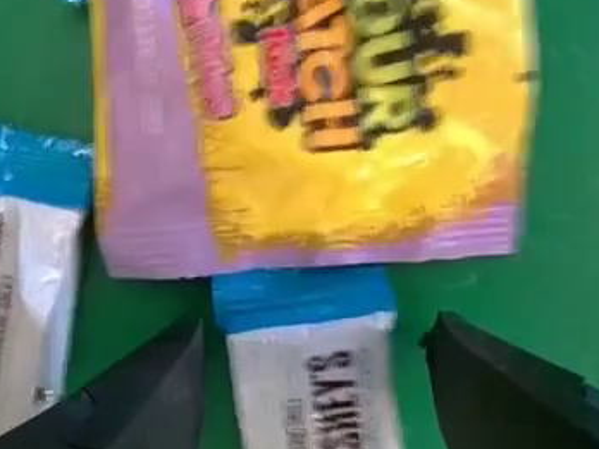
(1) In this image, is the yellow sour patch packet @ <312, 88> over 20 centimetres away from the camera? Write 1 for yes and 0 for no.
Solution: 0
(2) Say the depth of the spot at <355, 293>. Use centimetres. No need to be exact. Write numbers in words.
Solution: Ten centimetres.
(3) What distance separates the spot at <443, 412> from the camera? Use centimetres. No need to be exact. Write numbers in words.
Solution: Ten centimetres.
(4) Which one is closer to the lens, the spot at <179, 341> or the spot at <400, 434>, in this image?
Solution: The spot at <179, 341>.
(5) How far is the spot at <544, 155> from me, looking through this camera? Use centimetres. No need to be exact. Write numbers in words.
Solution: Twelve centimetres.
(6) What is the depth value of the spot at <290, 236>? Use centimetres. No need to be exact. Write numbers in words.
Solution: Ten centimetres.
